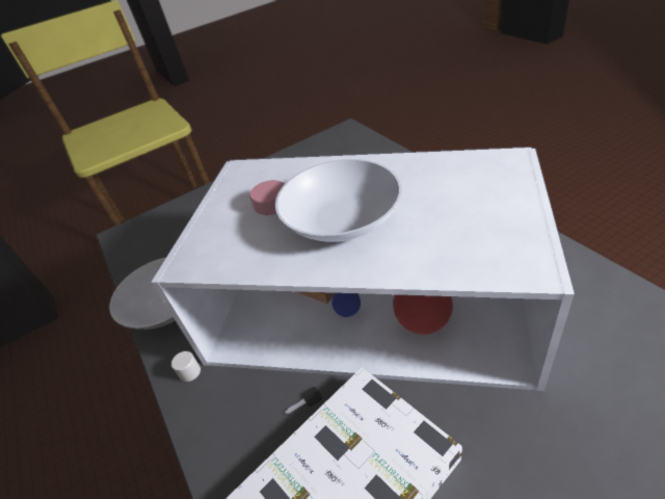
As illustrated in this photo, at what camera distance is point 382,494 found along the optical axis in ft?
1.502

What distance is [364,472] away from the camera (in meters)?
0.476

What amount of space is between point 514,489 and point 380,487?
14.4cm

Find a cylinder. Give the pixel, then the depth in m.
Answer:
[265, 197], 0.589 m

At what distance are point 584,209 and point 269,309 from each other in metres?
1.462

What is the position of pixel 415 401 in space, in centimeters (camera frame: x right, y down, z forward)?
(10.4, 19.2, 56.3)

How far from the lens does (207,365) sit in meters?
0.654

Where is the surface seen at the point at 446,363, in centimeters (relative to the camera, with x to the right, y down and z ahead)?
(14.9, 14.9, 58.5)

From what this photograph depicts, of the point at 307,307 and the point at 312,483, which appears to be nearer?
the point at 312,483

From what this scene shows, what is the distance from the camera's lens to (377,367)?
1.958 ft

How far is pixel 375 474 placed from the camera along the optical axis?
1.551 feet

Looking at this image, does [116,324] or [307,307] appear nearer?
[307,307]

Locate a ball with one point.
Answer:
(346, 304)

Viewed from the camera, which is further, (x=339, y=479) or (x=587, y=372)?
(x=587, y=372)

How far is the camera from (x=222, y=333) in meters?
0.683

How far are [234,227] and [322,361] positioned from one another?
0.219m

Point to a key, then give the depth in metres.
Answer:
[307,399], 0.585 metres

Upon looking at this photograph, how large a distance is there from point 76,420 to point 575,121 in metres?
2.386

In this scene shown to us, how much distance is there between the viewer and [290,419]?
1.876ft

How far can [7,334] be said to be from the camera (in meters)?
1.631
